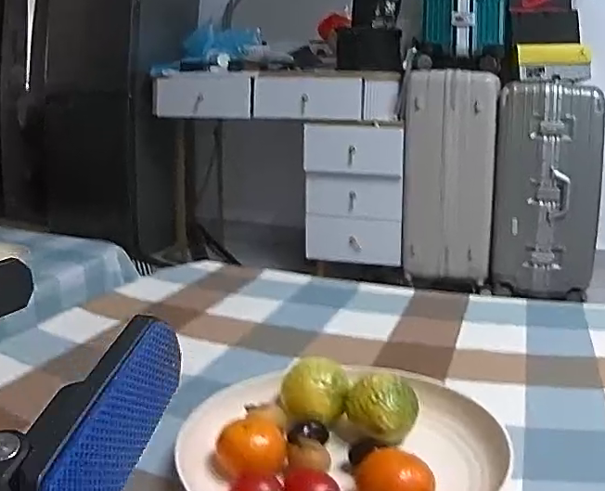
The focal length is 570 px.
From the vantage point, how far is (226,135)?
3248 mm

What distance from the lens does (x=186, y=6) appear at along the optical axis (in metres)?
3.086

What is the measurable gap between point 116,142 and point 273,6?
1170 millimetres

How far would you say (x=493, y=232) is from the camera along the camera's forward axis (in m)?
2.220

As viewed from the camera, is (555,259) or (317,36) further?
(317,36)

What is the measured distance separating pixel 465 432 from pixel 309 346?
0.766ft

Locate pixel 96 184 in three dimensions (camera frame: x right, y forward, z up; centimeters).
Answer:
(-114.4, 297.6, 30.0)

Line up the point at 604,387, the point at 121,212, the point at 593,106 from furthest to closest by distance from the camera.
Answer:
the point at 121,212, the point at 593,106, the point at 604,387

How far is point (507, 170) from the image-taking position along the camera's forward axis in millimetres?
2127

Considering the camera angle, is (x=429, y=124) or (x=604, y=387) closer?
(x=604, y=387)

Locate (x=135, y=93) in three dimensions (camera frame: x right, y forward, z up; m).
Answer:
(-0.884, 2.792, 0.751)

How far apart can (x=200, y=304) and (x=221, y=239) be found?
2605 millimetres

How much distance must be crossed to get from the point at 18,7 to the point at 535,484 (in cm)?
370.8

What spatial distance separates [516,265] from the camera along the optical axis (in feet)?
7.181

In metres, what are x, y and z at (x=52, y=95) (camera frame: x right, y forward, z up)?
(-1.486, 3.006, 0.804)

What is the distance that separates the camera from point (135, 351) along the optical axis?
4.42 inches

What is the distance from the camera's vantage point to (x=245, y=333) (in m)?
0.653

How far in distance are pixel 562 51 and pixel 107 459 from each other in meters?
2.470

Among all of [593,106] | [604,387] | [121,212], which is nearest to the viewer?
[604,387]

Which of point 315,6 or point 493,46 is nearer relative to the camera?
point 493,46

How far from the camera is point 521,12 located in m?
2.150

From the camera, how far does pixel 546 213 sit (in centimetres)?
208.9

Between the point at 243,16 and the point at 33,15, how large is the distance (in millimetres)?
1340
